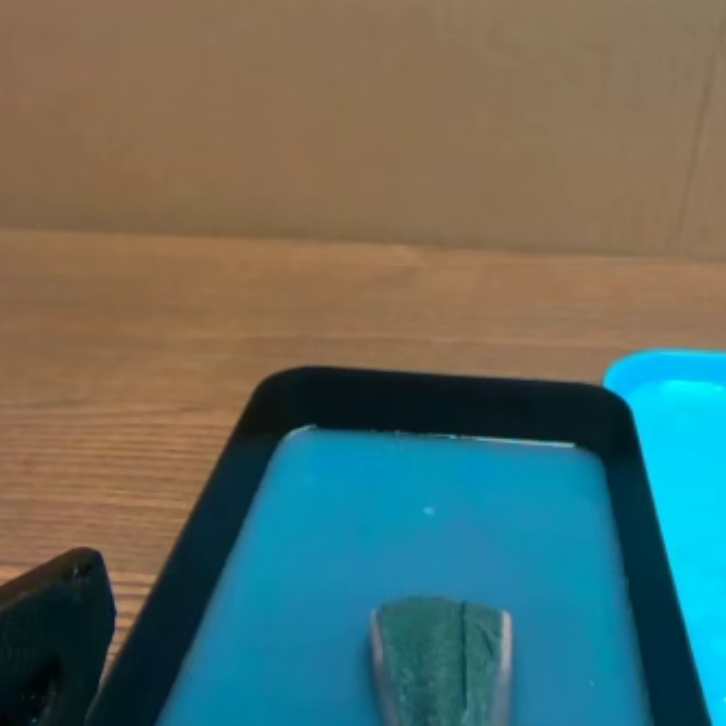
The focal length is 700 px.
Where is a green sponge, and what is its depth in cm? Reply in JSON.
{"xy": [439, 638], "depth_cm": 24.5}
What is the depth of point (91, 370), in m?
0.43
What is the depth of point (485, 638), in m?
0.25
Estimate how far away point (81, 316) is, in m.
0.49
